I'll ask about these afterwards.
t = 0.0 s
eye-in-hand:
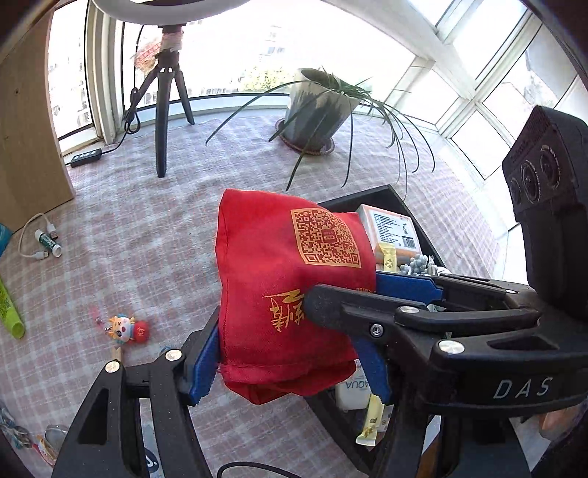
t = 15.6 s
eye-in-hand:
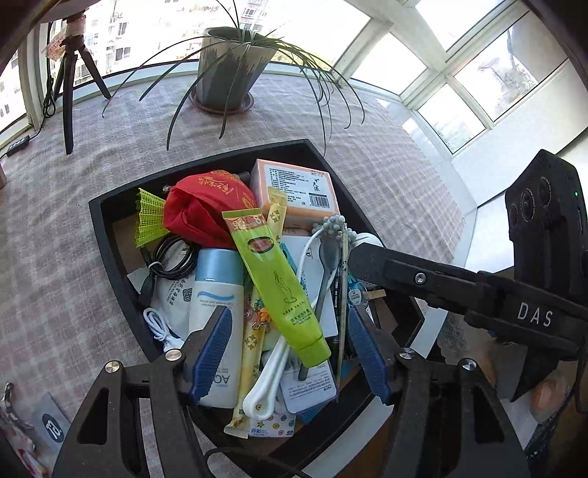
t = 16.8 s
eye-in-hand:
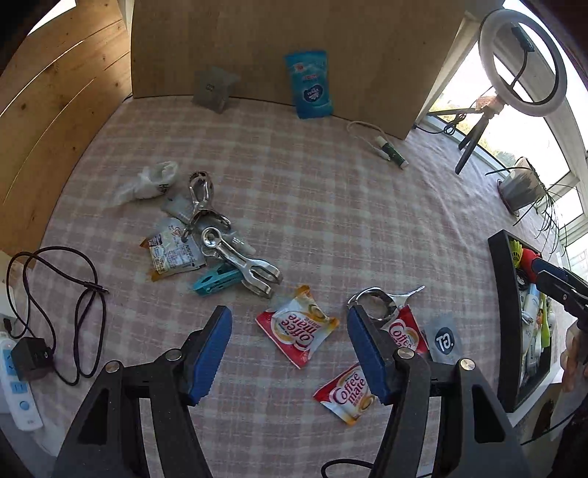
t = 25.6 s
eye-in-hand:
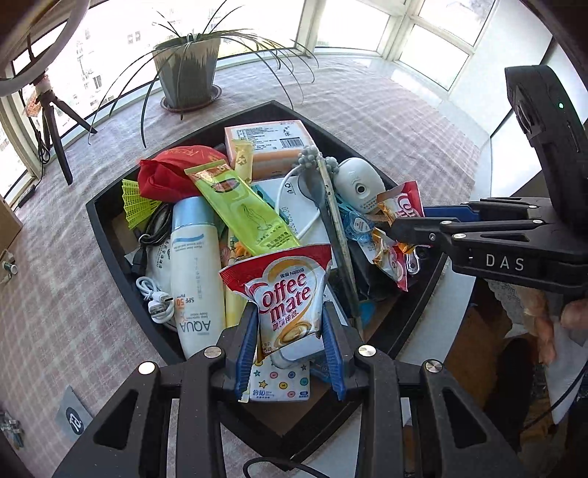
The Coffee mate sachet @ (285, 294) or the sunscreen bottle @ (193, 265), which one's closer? The Coffee mate sachet.
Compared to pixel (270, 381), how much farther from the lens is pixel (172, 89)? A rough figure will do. 5 inches.
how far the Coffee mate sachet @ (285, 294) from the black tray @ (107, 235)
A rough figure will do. 8 inches.
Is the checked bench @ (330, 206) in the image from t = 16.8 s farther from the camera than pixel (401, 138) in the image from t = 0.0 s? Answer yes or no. No.
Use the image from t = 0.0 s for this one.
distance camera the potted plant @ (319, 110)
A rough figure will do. 14 inches.
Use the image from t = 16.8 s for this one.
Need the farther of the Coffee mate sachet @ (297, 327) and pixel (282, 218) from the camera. Pixel (282, 218).
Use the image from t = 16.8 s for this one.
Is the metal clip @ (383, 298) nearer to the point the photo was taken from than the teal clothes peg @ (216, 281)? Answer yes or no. No.
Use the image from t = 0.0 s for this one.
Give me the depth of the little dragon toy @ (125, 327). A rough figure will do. 7 inches.
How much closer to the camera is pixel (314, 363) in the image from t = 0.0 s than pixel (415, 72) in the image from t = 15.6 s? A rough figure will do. 29 inches.
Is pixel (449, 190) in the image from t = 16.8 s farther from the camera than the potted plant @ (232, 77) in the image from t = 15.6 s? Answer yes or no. Yes.
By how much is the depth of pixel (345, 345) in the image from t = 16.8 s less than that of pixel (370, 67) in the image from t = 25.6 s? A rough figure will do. 19 inches.
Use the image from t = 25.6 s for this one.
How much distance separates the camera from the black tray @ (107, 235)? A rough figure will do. 7 inches.
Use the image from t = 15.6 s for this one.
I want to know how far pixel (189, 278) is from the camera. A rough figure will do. 8 inches.
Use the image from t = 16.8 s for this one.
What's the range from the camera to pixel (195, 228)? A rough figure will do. 8 inches.
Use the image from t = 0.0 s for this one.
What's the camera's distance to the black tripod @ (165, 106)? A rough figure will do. 9 inches.
